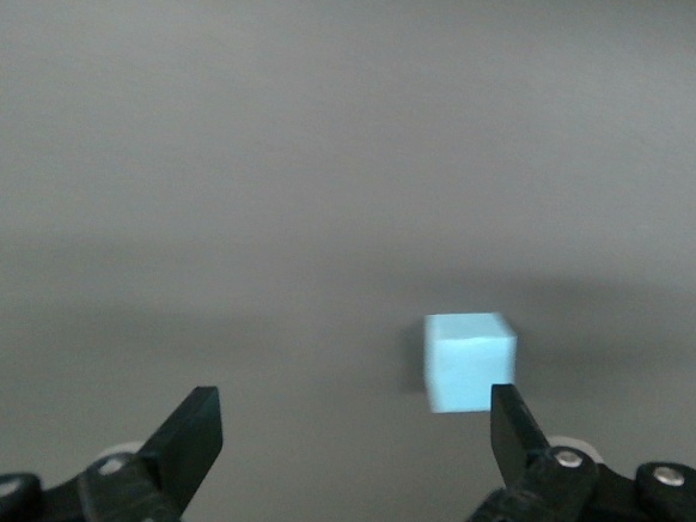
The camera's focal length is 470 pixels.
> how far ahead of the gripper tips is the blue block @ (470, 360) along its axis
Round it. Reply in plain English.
About 8 in.
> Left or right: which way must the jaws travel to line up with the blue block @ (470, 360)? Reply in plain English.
That's right.
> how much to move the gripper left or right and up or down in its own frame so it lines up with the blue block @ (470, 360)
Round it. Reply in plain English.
Move the gripper 3 in right and 2 in down.
